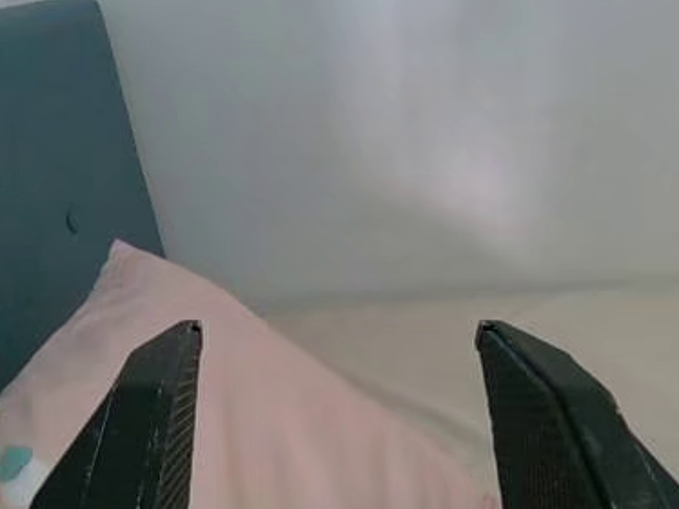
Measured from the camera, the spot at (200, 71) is 838 millimetres away.
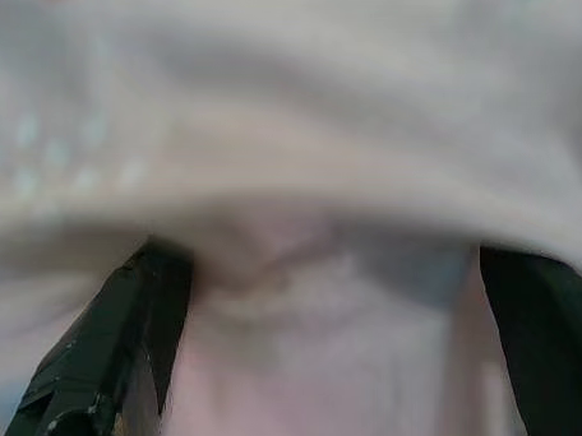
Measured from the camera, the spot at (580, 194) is 96 millimetres away.
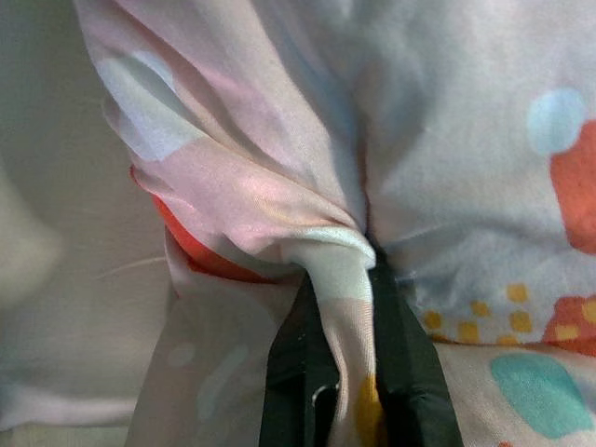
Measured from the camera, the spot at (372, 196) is 81 millimetres away.
